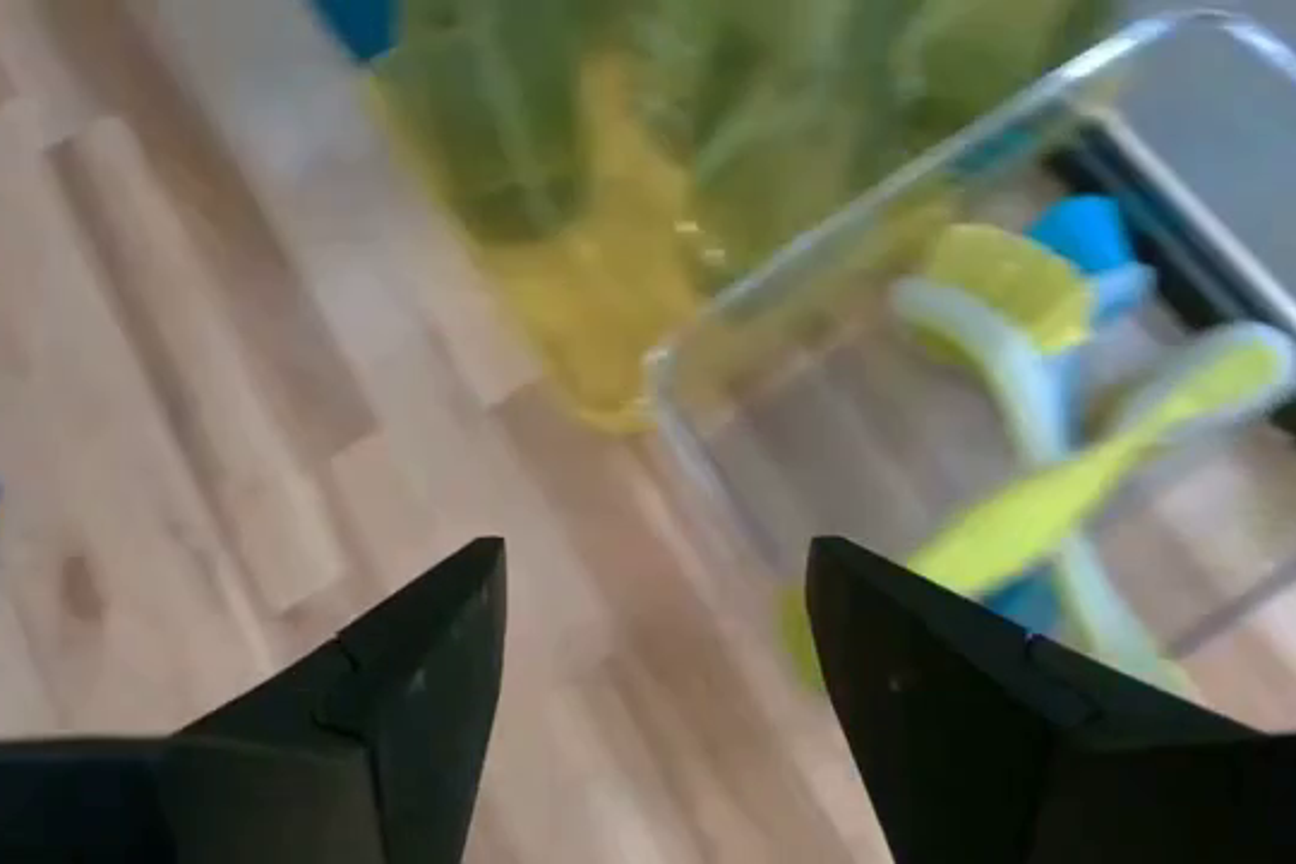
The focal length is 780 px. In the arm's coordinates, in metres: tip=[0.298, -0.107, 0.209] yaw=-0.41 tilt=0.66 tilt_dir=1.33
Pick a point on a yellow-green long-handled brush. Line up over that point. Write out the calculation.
Yellow-green long-handled brush: at (1098, 483)
Going straight down, the gripper lands at: (687, 626)
Error right in the image ≈ 0.115 m
Error up in the image ≈ 0.034 m
Image right, in the arm's axes = (cos(yaw), sin(yaw)) = (cos(-0.41), sin(-0.41)) = (0.917, -0.399)
Image up, in the arm's axes = (-sin(yaw), cos(yaw)) = (0.399, 0.917)
Move = error right × image right + error up × image up = 0.115 × (0.917, -0.399) + 0.034 × (0.399, 0.917) = (0.119, -0.015) m
Goal = tip + move = (0.298, -0.107) + (0.119, -0.015) = (0.417, -0.122) m
Distance to move = √(0.119² + (-0.015)²) = 0.120 m
Already lined up (within 0.02 m)? 0.120 ≥ 0.02, so no
